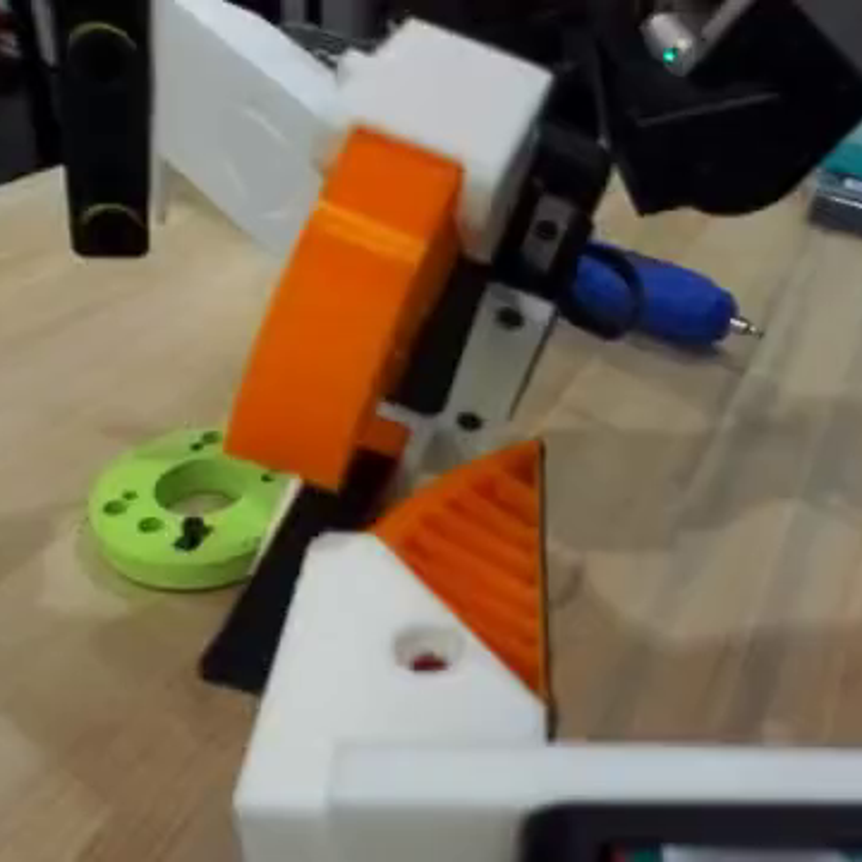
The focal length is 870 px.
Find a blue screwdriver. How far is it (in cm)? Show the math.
Location: (683, 310)
Edges: (657, 339), (678, 266)
Size in the image = sqrt((678 - 657)^2 + (339 - 266)^2) = 76 px
Physical size ≈ 4.9 cm
Depth = focal length * physical size / size in the image = 870 * 4.9 / 76 = 56.1 cm
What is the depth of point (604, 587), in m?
0.391
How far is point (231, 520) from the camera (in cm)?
36.6
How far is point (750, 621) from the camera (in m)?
0.386
